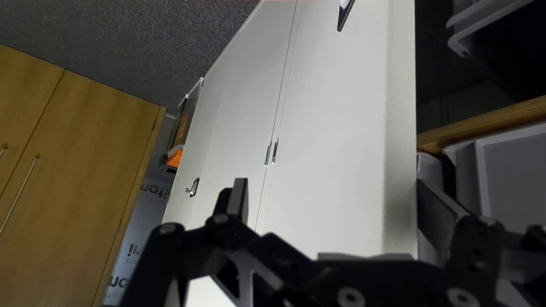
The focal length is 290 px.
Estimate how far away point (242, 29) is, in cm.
170.7
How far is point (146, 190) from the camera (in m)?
2.77
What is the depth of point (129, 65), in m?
2.36
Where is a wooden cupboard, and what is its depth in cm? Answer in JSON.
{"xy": [80, 183], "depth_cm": 247.0}
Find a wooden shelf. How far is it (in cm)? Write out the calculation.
Position in the image: (490, 121)
Endpoints: (479, 115), (485, 135)
Size in pixels = √((485 − 479)² + (135 − 115)²) = 21 px
Physical size ≈ 3.0 cm
Distance from the camera = focal length × physical size / size in pixels = 290 × 3.0 / 21 = 41.4 cm
